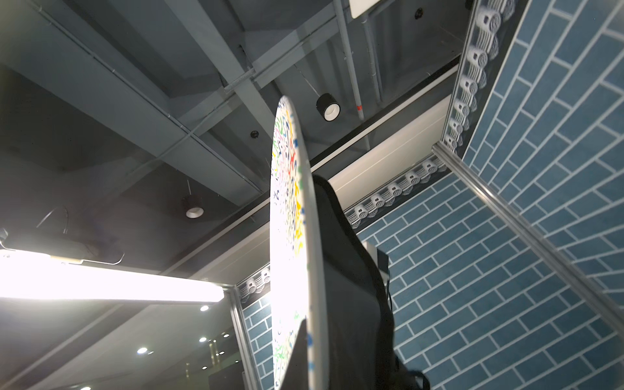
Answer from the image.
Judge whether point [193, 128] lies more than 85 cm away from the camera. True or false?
true

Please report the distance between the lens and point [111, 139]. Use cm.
166.5 cm

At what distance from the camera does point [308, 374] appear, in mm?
63 mm

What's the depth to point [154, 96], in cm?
156.5 cm

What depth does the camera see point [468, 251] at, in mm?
702 mm

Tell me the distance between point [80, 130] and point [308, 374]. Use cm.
233.2 cm

